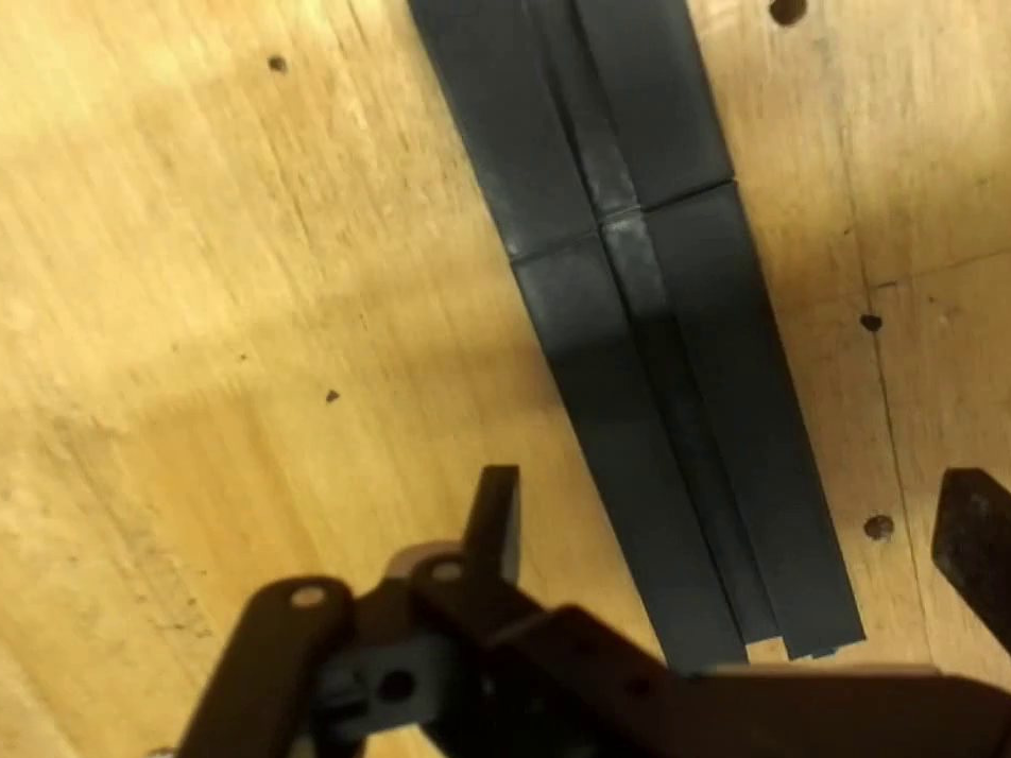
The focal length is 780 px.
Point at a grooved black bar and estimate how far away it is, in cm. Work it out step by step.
Location: (701, 235)
Edge pixels: (715, 435), (799, 410)
Size in pixels = √((799 − 715)² + (435 − 410)²) = 88 px
True size ≈ 2.6 cm
Depth = focal length × true size ÷ size in pixels = 780 × 2.6 ÷ 88 = 23.0 cm
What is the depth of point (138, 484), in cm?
24.9
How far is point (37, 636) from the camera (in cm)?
26.9
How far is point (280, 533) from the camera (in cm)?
25.5
